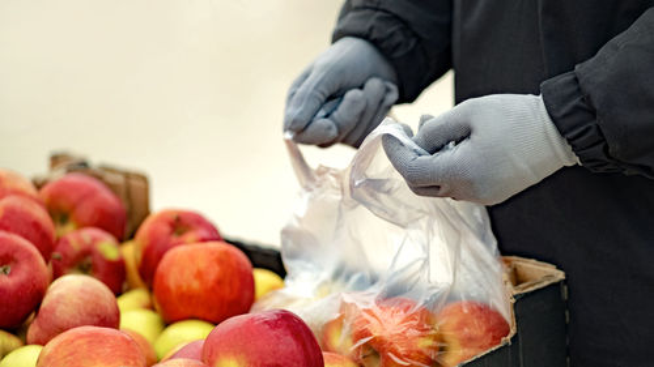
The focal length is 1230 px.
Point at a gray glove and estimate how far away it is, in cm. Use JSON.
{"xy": [483, 149], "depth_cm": 103.5}
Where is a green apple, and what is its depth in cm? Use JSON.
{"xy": [181, 335], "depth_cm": 119.4}
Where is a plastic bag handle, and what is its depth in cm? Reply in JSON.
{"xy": [298, 162], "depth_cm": 127.3}
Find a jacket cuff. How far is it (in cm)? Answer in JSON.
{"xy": [577, 122], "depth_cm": 101.5}
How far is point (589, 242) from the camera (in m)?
1.169
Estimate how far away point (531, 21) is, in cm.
120.0
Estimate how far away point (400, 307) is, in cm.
111.1
